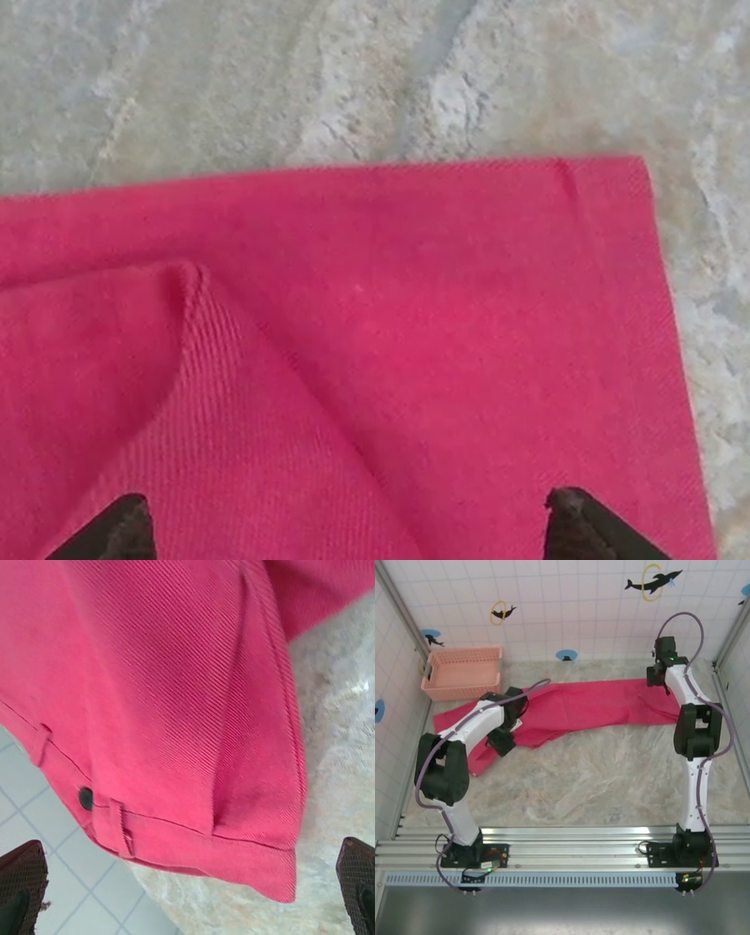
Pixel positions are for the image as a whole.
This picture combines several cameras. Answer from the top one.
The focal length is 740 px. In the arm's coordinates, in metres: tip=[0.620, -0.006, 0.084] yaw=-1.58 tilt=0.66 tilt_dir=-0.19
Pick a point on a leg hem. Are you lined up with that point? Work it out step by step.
Leg hem: at (610, 171)
Going straight down, the gripper lands at: (312, 489)
Offset right in the image ≈ 0.079 m
Offset up in the image ≈ 0.076 m
Image right, in the arm's axes = (cos(yaw), sin(yaw)) = (cos(-1.58), sin(-1.58)) = (-0.009, -1.000)
Image up, in the arm's axes = (-sin(yaw), cos(yaw)) = (1.000, -0.009)
Move = offset right × image right + offset up × image up = 0.079 × (-0.009, -1.000) + 0.076 × (1.000, -0.009) = (0.075, -0.080) m
Target = tip + move = (0.620, -0.006) + (0.075, -0.080) = (0.695, -0.086) m
Length of the move = √(0.075² + (-0.080)²) = 0.110 m
Lined up (within 0.02 m)? 0.110 ≥ 0.02, so no
